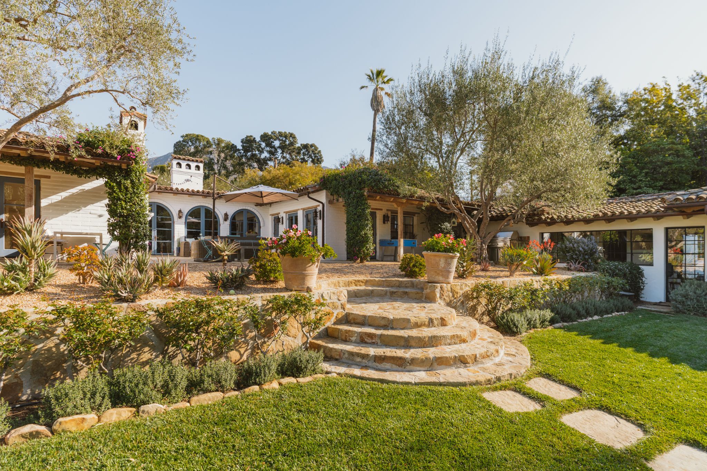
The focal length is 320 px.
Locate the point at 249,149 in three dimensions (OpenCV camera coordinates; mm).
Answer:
(-11325, -9303, 34719)

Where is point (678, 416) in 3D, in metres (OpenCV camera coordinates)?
(3.36, 1.87, 3.31)

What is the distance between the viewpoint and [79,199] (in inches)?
342

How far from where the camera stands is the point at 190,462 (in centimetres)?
239

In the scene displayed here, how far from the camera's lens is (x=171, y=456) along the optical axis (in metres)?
2.45

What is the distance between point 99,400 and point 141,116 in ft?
14.9

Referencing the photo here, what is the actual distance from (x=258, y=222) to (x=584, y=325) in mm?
14624

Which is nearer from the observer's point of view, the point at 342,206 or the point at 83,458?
the point at 83,458

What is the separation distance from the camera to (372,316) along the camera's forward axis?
5.04 m

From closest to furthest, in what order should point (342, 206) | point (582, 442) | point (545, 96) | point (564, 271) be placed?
1. point (582, 442)
2. point (545, 96)
3. point (564, 271)
4. point (342, 206)

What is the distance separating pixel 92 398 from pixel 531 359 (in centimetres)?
549

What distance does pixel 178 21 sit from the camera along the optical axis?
5.08 metres

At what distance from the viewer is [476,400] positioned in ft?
11.3

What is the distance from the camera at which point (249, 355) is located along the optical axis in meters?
4.36

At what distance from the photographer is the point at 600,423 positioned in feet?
10.4

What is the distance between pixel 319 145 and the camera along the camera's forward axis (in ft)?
123

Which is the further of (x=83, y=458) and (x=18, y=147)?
(x=18, y=147)

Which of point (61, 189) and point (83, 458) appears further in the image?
point (61, 189)

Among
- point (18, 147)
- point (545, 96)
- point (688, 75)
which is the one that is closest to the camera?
point (18, 147)

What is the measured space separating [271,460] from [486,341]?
3666mm

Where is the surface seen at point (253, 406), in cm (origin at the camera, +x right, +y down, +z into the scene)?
(-99, 169, 316)

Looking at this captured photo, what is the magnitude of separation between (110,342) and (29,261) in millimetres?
2335

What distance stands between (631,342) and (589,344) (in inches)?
36.7
